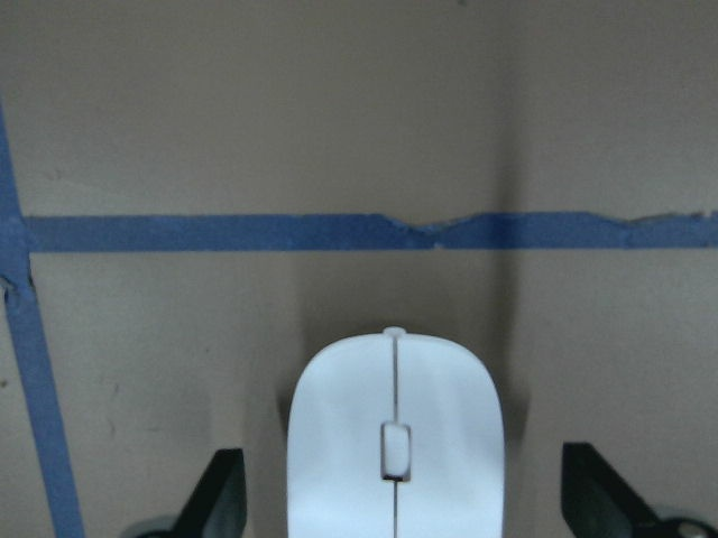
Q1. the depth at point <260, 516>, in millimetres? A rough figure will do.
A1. Point <260, 516> sits about 165 mm away.

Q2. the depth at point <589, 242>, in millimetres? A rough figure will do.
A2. Point <589, 242> sits about 138 mm away.

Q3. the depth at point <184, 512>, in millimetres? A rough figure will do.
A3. Point <184, 512> sits about 111 mm away.

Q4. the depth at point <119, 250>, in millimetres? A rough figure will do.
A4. Point <119, 250> sits about 142 mm away.

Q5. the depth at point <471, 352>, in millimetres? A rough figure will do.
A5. Point <471, 352> sits about 147 mm away.

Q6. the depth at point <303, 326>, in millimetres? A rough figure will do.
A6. Point <303, 326> sits about 147 mm away.

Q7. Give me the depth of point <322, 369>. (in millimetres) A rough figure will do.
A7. It's 134 mm away.

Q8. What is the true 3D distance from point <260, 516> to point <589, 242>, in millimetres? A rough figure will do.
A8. I'd say 130 mm.

